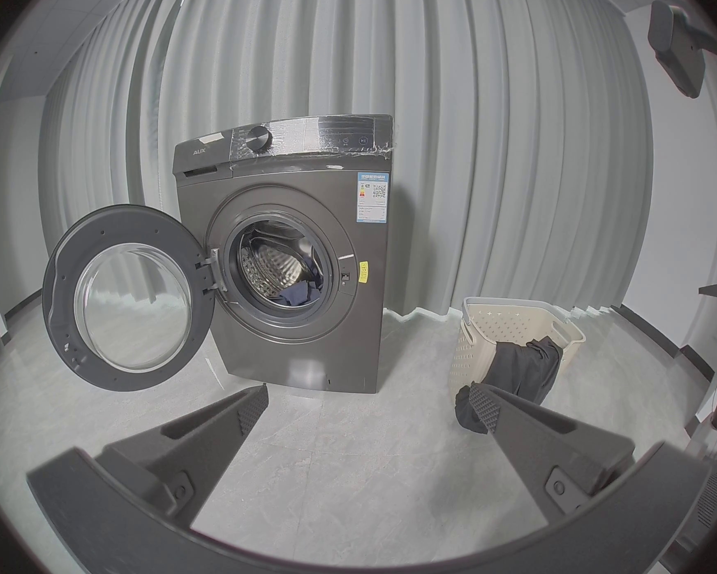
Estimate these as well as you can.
The additional distance from the camera to the surface at [286, 108], beyond the garment at [521, 368], is 33 cm.
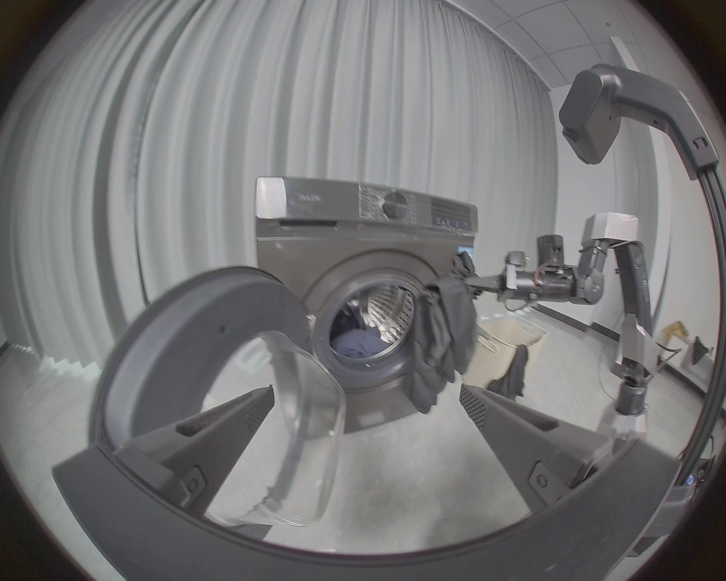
The additional distance from the camera to the surface at [523, 212], beyond the surface at [224, 215], is 61 cm.
